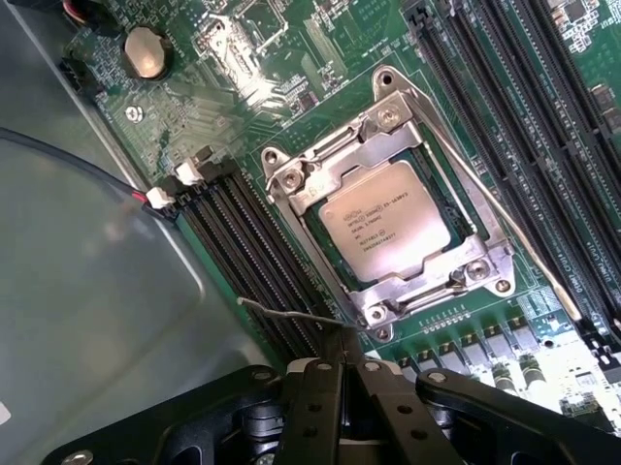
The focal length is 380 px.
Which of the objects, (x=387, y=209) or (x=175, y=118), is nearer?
(x=387, y=209)

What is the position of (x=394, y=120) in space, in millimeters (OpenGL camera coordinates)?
(31, 43, -141)

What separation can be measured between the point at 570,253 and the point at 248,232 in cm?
13.0

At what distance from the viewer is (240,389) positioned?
0.317 ft

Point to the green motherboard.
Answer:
[243,87]

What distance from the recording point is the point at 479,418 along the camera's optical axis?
9.0 centimetres

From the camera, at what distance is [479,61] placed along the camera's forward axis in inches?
5.16

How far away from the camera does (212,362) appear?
0.175m

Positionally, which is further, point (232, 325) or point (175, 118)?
point (232, 325)

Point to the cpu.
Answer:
[375, 226]

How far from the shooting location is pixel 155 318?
15.9 centimetres

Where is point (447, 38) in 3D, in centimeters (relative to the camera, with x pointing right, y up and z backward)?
(4.8, 6.9, -13.1)

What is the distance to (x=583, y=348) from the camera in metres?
0.154

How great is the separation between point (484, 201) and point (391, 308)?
0.059 meters

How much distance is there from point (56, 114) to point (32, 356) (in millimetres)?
106

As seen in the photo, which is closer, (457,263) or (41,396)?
(41,396)

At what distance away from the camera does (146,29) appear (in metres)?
0.158

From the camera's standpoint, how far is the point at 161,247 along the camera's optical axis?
18.0 cm

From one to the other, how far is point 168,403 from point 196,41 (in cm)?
14.1

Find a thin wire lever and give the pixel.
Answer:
(287, 314)
